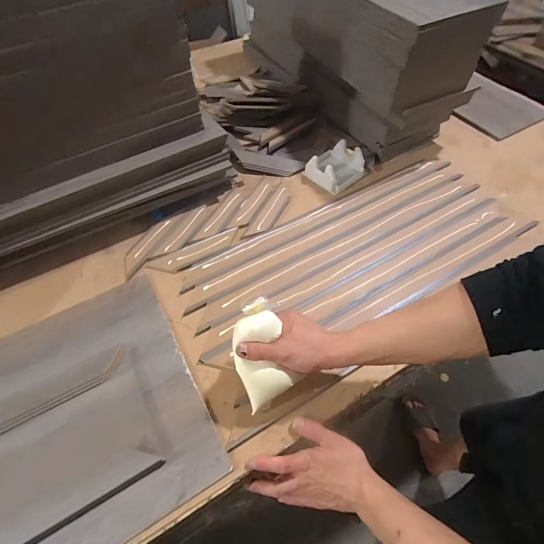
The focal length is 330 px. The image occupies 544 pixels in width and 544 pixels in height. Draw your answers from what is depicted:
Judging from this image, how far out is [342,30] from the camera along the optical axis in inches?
26.82

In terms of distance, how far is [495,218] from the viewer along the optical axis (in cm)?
66.0

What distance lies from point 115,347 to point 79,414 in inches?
4.03

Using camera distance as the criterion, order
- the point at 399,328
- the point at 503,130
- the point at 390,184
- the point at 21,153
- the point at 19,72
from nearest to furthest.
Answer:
the point at 399,328
the point at 19,72
the point at 21,153
the point at 390,184
the point at 503,130

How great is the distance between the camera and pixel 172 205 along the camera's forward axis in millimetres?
701

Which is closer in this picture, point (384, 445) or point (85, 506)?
point (85, 506)

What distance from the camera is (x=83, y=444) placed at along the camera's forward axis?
0.443 meters

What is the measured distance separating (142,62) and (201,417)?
553mm

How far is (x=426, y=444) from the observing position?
3.960 feet

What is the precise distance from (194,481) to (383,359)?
289 mm

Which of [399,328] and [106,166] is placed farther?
[106,166]

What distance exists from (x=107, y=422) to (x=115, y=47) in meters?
0.544

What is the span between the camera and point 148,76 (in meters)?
0.537

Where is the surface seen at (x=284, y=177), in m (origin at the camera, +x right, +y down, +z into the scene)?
(0.029, -0.226, 0.782)

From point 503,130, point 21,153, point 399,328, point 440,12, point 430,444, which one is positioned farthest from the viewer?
point 430,444

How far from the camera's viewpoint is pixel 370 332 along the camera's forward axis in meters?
0.414

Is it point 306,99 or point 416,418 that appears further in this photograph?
point 416,418

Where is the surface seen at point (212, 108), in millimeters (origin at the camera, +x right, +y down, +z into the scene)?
(-161, -439, 883)

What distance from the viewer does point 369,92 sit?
0.705 m

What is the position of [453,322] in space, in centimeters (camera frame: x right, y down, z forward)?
(20.0, 5.6, 36.1)

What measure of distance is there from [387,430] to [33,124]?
4.606 feet

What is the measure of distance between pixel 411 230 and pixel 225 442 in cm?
51.1

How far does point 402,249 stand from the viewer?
0.638 metres
